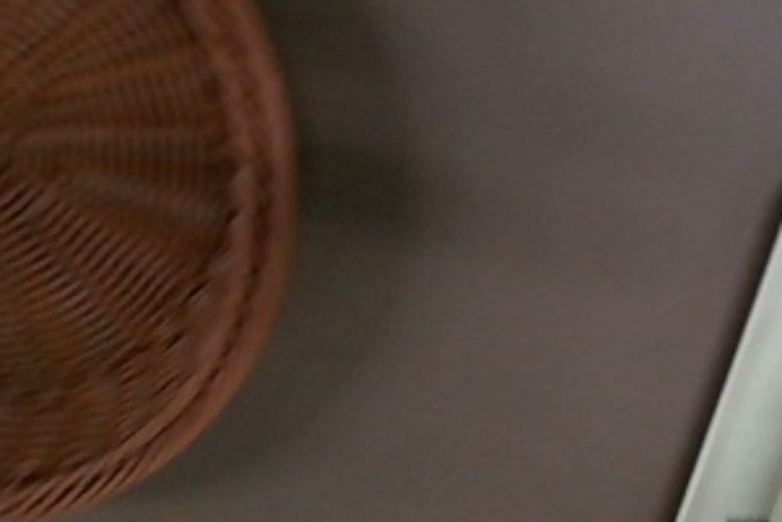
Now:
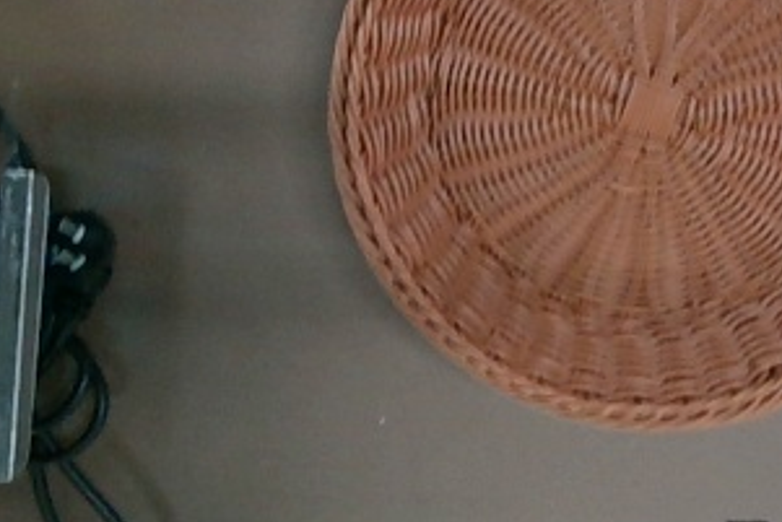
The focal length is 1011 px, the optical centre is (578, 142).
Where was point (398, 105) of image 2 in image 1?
out of view
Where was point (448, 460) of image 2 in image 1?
out of view
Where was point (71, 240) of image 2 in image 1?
out of view
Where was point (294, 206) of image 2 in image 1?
out of view
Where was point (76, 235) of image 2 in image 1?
out of view
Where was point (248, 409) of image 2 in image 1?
out of view
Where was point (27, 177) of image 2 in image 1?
out of view
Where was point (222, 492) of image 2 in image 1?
out of view
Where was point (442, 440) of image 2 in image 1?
out of view
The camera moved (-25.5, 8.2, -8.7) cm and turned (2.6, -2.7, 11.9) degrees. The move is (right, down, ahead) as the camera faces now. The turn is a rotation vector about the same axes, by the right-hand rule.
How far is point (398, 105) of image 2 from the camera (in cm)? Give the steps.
In image 1: out of view, so can't triangulate
Depth ≈ 48.3 cm
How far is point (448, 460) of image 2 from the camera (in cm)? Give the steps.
In image 1: out of view, so can't triangulate
Depth ≈ 54.4 cm
